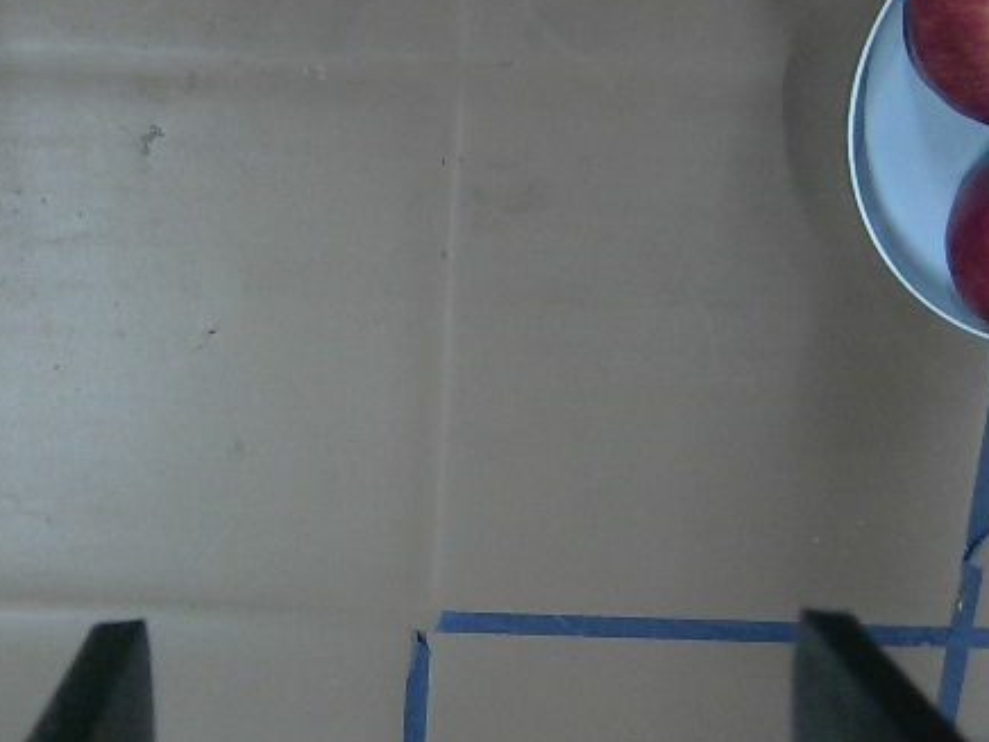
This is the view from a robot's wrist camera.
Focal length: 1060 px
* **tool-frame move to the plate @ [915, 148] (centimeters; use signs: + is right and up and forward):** [19.2, 7.3, 25.9]
